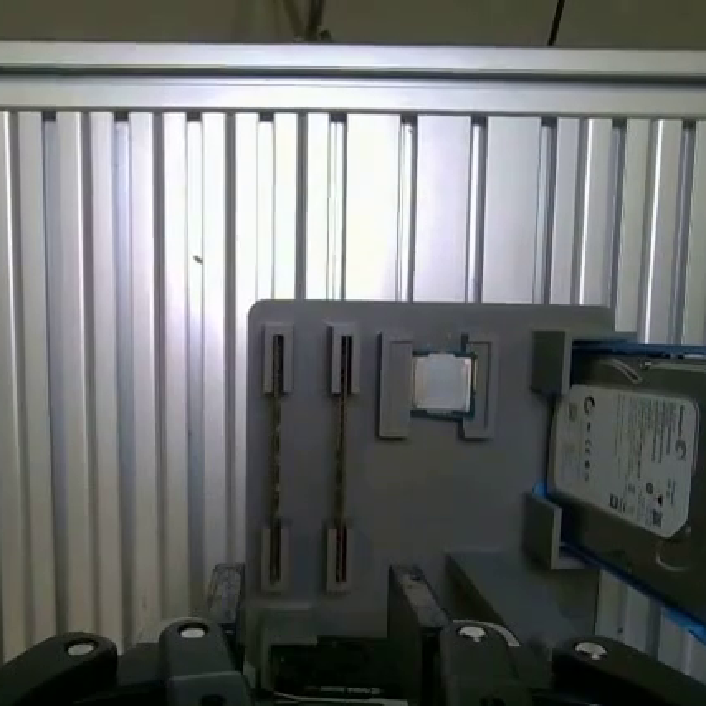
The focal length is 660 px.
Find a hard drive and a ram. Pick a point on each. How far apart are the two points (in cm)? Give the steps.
Hard drive: pixel (650, 462), depth ≈ 27.6 cm
Ram: pixel (338, 462), depth ≈ 36.8 cm
Difference across the image ≈ 12.4 cm
Depth difference = 36.8 - 27.6 = 9.2 cm
Distance = sqrt(difference across the image^2 + depth difference^2) = sqrt(12.4^2 + 9.2^2) = 15.4 cm
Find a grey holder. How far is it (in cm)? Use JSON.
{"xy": [434, 498], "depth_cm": 37.3}
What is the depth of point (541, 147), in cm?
36.1
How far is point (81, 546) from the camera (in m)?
0.380
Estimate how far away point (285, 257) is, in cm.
36.4
